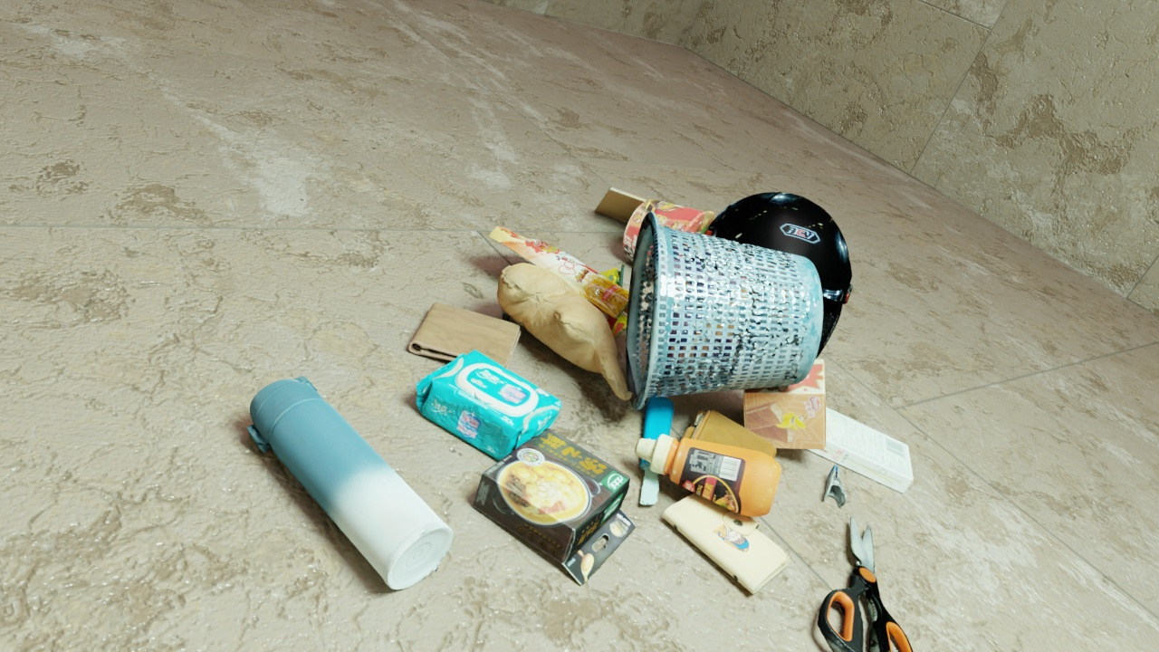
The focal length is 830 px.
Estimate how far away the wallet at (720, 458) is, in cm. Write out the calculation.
Opposite edges: (681, 440), (777, 487)
Physical size across the line of sight ≈ 12.2 cm
Apparent size = √((777 − 681)² + (487 − 440)²) = 107 px
Depth = focal length × physical size ÷ apparent size = 830 × 12.2 ÷ 107 = 94.6 cm
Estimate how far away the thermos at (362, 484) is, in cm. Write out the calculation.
Opposite edges: (259, 391), (432, 571)
Physical size across the line of sight ≈ 21.0 cm
Apparent size = √((432 − 259)² + (571 − 391)²) = 250 px
Depth = focal length × physical size ÷ apparent size = 830 × 21.0 ÷ 250 = 69.7 cm
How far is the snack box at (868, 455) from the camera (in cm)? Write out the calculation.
Opposite edges: (825, 432), (912, 473)
Physical size across the line of sight ≈ 12.4 cm
Apparent size = √((912 − 825)² + (473 − 432)²) = 96 px
Depth = focal length × physical size ÷ apparent size = 830 × 12.4 ÷ 96 = 107.2 cm
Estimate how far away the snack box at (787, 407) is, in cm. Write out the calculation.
Opposite edges: (817, 359), (817, 449)
Physical size across the line of sight ≈ 11.1 cm
Apparent size = 449 − 359 = 90 px
Depth = focal length × physical size ÷ apparent size = 830 × 11.1 ÷ 90 = 102.4 cm
